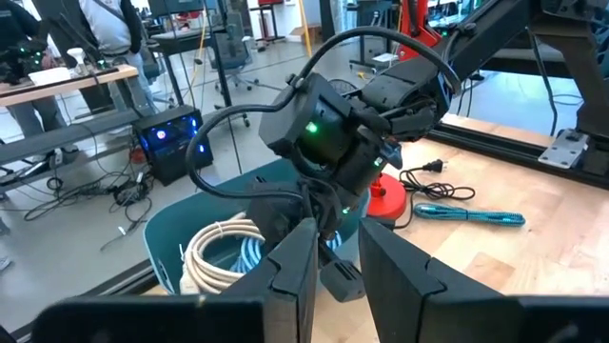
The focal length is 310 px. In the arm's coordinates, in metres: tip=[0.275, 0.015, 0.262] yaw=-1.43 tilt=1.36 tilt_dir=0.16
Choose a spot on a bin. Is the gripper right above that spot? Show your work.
Bin: pixel (163, 229)
Spot straight below the gripper: below the picture
Error right in the picture ≈ -0.222 m
Error up in the picture ≈ 0.236 m
Picture right, in the arm's axes = (cos(yaw), sin(yaw)) = (cos(-1.43), sin(-1.43)) = (0.140, -0.990)
Picture up, in the arm's axes = (-sin(yaw), cos(yaw)) = (0.990, 0.140)
Move = error right · picture right + error up · picture up = -0.222 · (0.140, -0.990) + 0.236 · (0.990, 0.140) = (0.203, 0.253) m
Target = tip + move = (0.275, 0.015) + (0.203, 0.253) = (0.478, 0.268) m
Distance to move = √(0.203² + 0.253²) = 0.324 m
Lined up (within 0.02 m)? 0.324 ≥ 0.02, so no
